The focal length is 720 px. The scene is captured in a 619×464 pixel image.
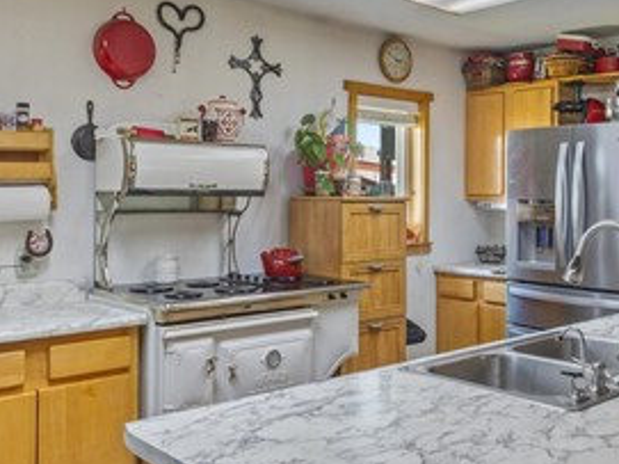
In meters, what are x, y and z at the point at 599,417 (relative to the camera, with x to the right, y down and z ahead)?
(0.64, 0.40, 1.53)

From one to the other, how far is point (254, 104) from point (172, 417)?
2655 millimetres

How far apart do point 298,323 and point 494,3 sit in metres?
1.88

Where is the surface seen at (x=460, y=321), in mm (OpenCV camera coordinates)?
(1038, 601, 4826)

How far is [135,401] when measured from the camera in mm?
3009

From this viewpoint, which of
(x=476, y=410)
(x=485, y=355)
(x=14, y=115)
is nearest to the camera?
(x=476, y=410)

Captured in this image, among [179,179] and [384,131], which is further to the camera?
[384,131]

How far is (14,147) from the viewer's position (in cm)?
315

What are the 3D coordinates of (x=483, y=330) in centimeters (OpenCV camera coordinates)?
(116, 64, 468)

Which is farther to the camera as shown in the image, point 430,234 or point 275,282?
point 430,234

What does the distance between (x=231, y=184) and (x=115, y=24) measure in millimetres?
918

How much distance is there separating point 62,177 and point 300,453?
2.39 m

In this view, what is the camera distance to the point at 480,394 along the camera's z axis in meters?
1.72

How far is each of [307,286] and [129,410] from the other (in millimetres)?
1028

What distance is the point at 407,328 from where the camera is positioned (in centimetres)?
450

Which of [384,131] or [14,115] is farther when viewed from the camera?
[384,131]

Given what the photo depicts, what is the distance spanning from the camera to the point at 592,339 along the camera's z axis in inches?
92.3

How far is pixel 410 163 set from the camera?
498 cm

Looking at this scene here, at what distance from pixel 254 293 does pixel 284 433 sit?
6.14ft

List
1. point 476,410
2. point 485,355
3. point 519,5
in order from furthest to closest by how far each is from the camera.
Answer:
point 519,5
point 485,355
point 476,410

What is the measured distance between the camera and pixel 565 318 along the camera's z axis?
399 centimetres

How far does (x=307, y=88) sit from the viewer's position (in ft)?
13.9

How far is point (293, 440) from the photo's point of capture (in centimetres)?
144
